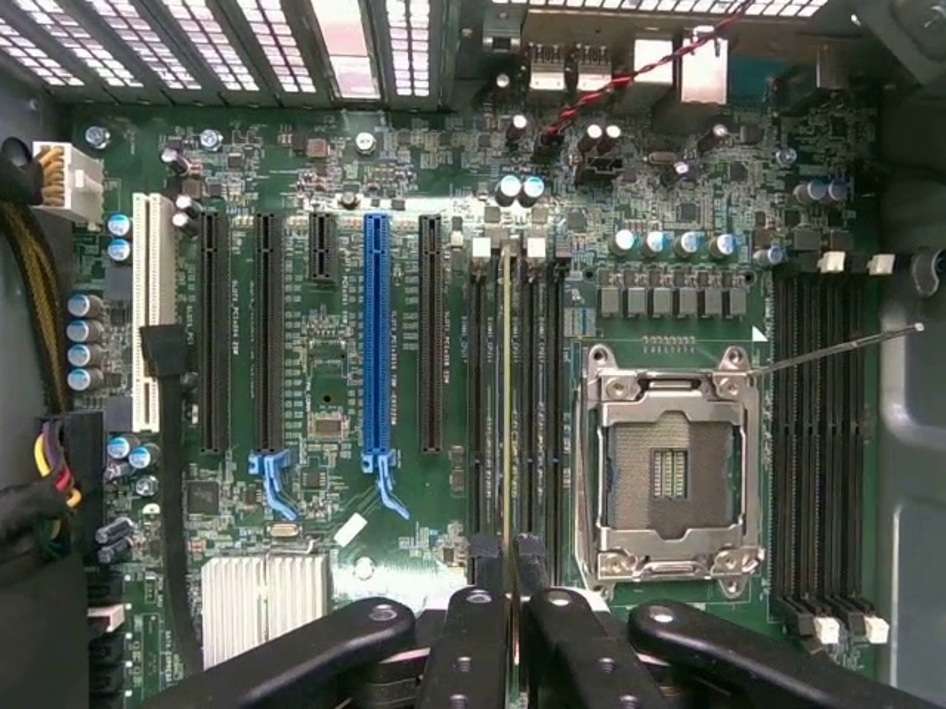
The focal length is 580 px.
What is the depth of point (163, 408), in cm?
20.3
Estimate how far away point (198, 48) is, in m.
0.180
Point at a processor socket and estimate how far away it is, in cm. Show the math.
Location: (667, 470)
Opposite edges: (668, 580), (672, 371)
Apparent size = √((672 − 668)² + (580 − 371)²) = 209 px
Physical size ≈ 8.2 cm
Depth = focal length × physical size / apparent size = 580 × 8.2 / 209 = 22.8 cm
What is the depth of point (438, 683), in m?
0.079
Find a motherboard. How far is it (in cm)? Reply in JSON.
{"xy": [334, 488], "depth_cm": 22.4}
